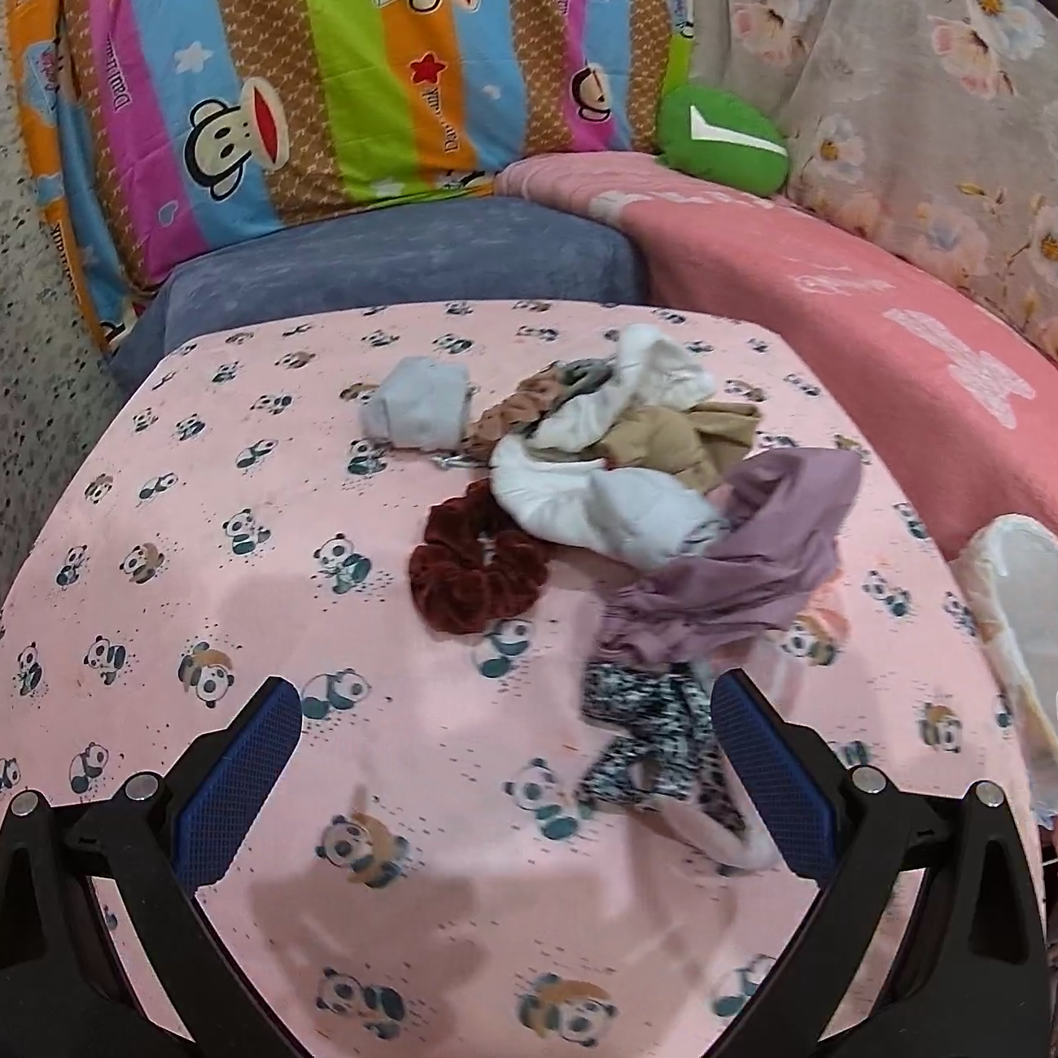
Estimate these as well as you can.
If the purple cloth at pixel (757,546) were knocked straight sideways toward the closer of the photo's left and right edges, which edge would it head for, right or left? Format: JSON
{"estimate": "right"}

If this photo were mirrored left-to-right, would the dark red scrunchie at pixel (472,570) then appear to the right of the black-and-white patterned strip at pixel (651,733)? Format: JSON
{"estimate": "yes"}

From the camera's angle, does the black-and-white patterned strip at pixel (651,733) head right if it's pushed at the dark red scrunchie at pixel (472,570)? Format: JSON
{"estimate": "no"}

Does the left side of the frame lie nearer to the green plush at pixel (724,139) than the right side does? Format: JSON
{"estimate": "no"}

